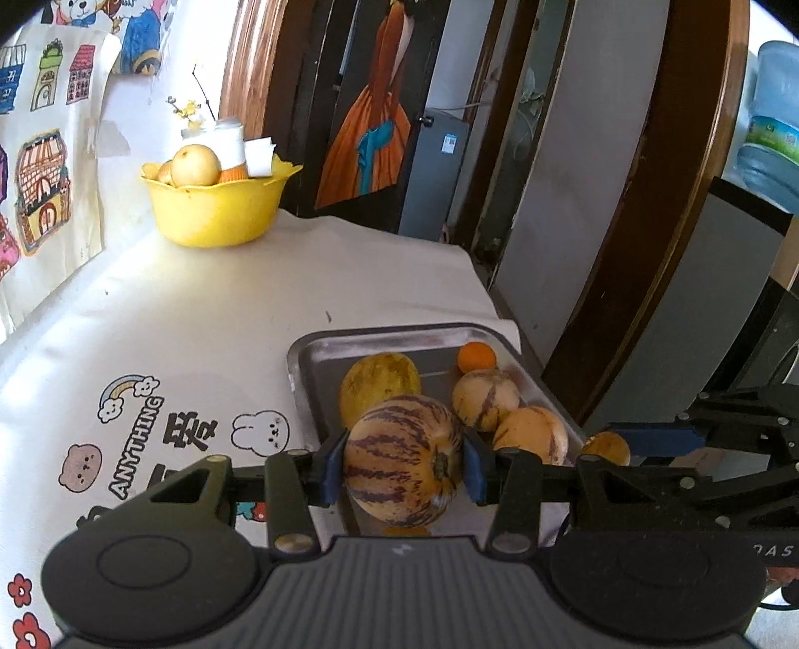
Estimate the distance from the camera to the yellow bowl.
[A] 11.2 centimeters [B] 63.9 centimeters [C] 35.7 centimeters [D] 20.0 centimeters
C
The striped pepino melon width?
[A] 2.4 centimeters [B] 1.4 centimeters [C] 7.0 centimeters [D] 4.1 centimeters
D
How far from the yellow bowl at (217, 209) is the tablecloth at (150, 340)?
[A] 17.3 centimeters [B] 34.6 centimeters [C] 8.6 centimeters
A
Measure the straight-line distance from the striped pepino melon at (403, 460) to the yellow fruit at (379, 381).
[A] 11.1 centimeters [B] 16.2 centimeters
A
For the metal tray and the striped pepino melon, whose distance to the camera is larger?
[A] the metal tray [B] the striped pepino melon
A
